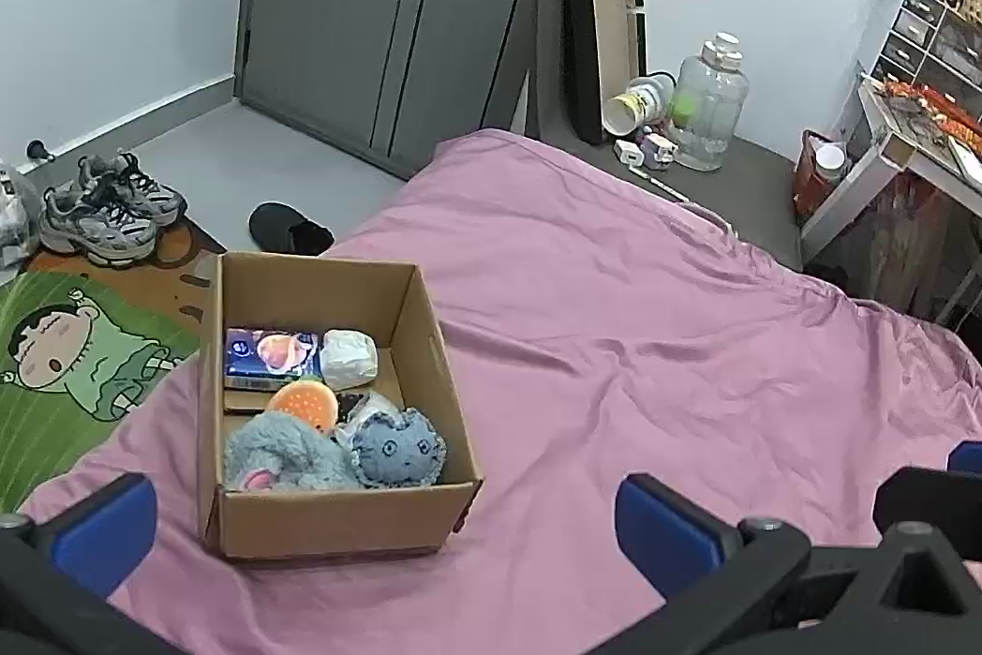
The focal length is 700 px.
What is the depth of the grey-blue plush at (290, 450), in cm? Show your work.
Physical span ≈ 7.5 cm
Edge pixels: (224, 452), (343, 450)
Span in the image = √((343 - 224)² + (452 - 450)²) = 119 px
Distance from the camera = focal length × physical span / span in the image = 700 × 7.5 / 119 = 44.1 cm
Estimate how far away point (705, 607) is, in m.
0.071
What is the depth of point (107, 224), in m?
1.240
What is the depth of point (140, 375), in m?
1.100
